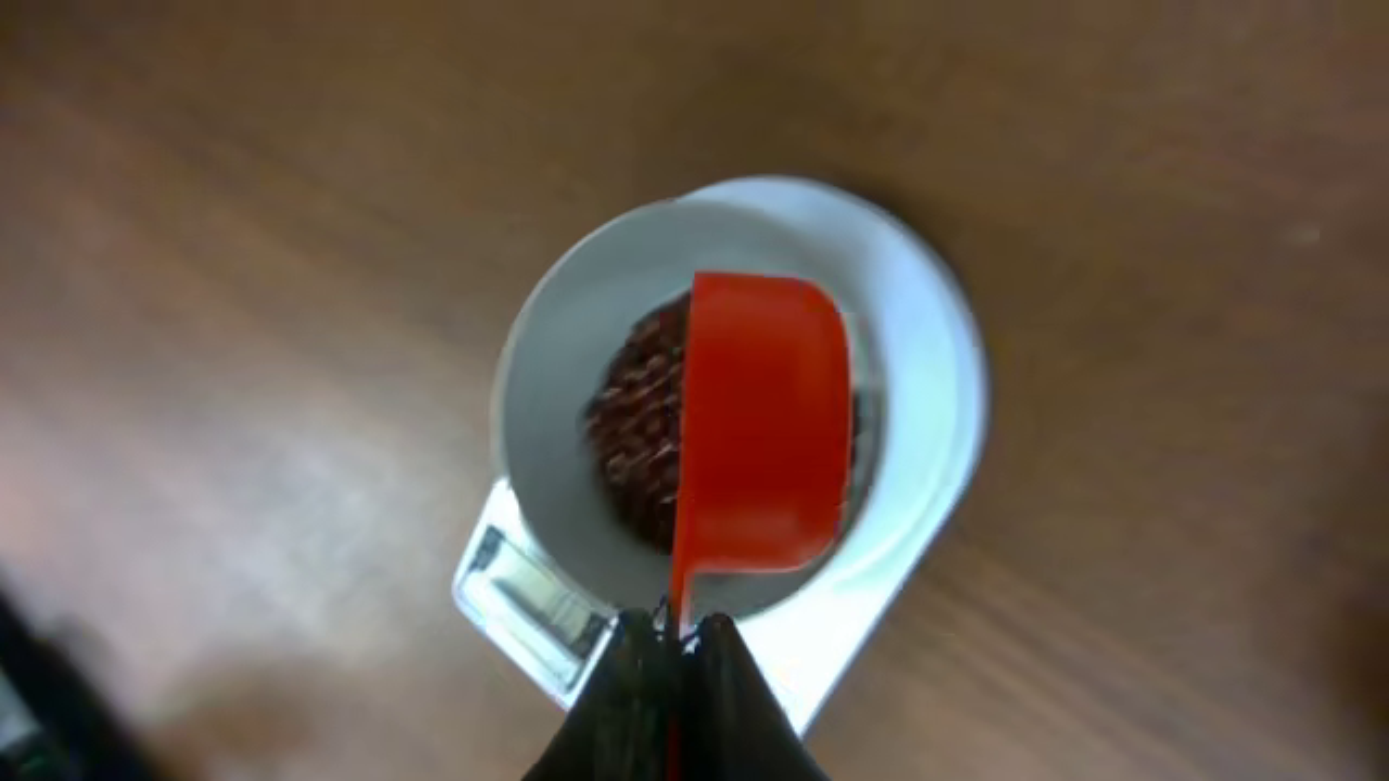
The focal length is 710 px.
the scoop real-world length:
4.4 cm
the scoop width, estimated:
2.4 cm
